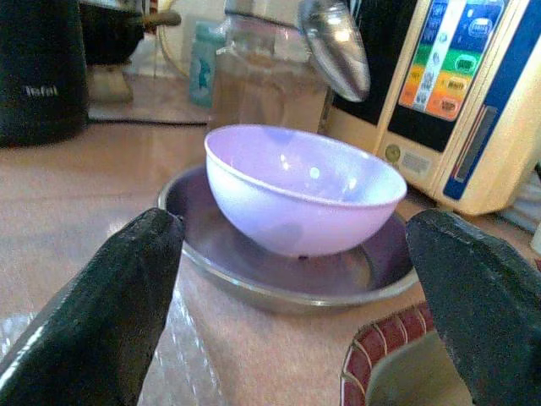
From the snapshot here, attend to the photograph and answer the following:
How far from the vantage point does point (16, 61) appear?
0.937ft

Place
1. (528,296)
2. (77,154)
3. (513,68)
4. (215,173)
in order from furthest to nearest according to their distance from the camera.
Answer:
1. (77,154)
2. (513,68)
3. (215,173)
4. (528,296)

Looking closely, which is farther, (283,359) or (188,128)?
(188,128)

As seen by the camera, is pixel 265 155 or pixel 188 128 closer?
pixel 265 155

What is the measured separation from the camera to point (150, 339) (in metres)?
0.075

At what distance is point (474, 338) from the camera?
0.071 metres

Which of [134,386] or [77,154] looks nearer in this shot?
[134,386]

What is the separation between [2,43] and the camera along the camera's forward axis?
0.276 m

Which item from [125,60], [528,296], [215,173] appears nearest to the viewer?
[528,296]

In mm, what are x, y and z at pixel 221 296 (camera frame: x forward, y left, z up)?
(194, 28, -56)

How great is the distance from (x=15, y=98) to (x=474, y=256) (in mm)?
360

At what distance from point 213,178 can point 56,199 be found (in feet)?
0.431

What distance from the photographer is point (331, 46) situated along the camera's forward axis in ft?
0.613

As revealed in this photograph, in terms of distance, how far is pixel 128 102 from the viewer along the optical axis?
53.3 centimetres

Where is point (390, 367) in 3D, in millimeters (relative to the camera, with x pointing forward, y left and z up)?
(197, -70, -99)

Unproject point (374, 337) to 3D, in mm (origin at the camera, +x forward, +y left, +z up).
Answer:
(192, -59, -79)

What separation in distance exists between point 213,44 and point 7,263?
0.471 meters

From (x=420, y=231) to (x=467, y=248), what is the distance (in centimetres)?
1.9

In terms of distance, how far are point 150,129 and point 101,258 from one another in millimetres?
393

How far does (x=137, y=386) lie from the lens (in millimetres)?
70

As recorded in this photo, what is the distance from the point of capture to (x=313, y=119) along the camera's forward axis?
395mm

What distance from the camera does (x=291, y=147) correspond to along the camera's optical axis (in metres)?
0.295
